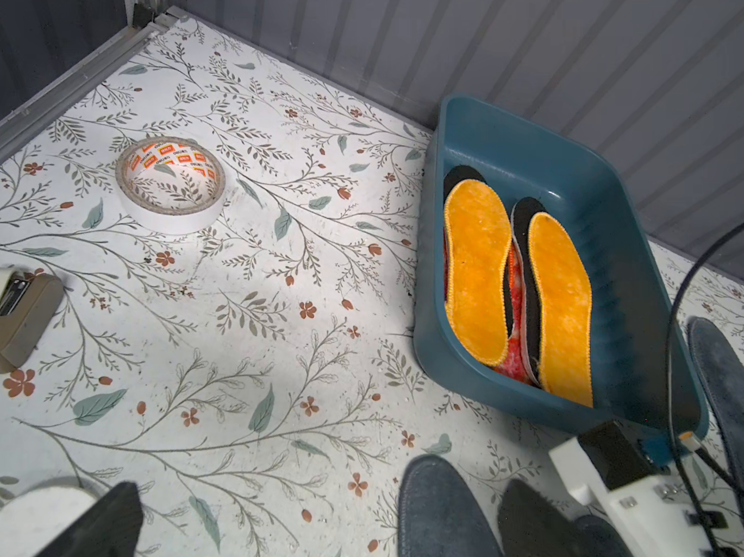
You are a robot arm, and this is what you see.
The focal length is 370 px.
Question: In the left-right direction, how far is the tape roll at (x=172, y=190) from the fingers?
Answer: Left: 136 mm

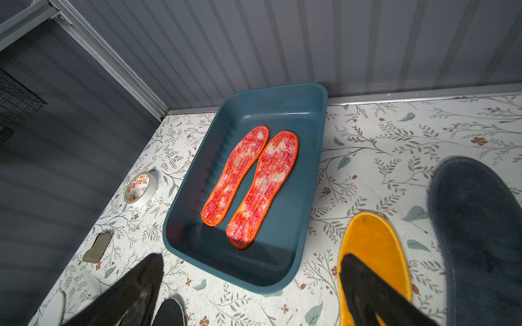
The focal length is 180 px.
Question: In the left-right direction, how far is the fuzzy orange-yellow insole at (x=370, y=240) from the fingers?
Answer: Right: 163 mm

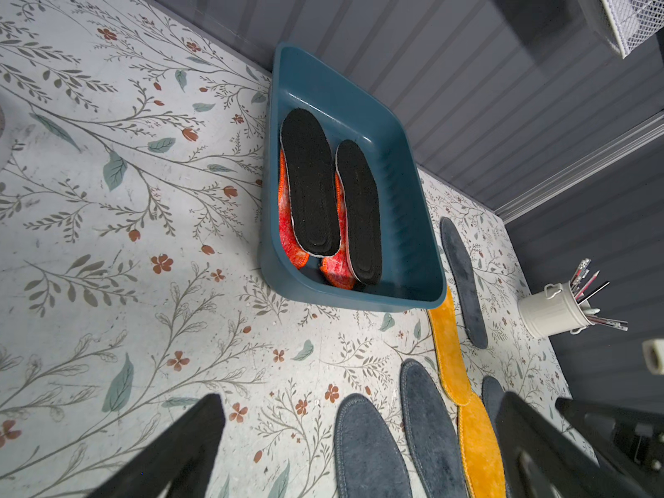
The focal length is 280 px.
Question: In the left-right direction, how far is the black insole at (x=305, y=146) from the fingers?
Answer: Left: 73 mm

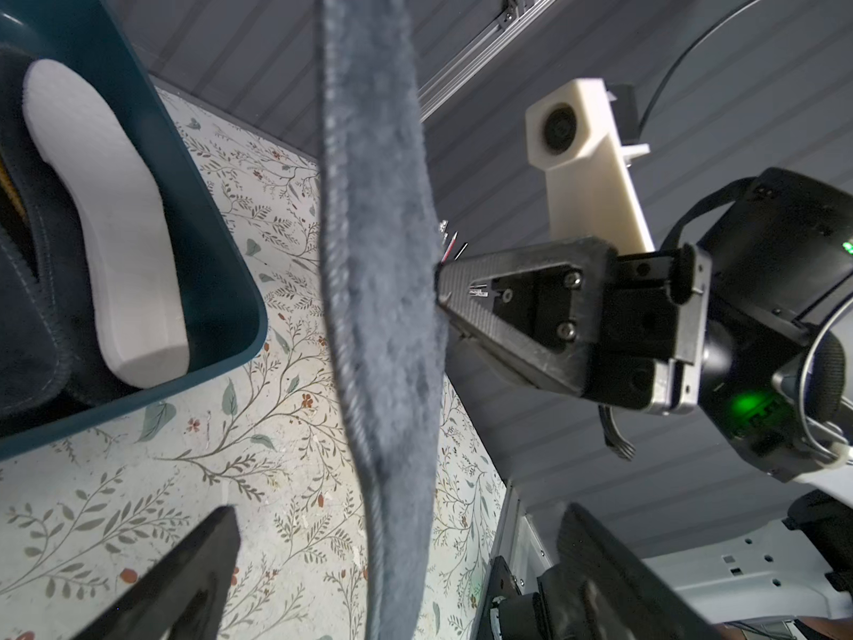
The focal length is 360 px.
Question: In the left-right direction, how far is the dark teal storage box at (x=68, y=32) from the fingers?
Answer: Left: 272 mm

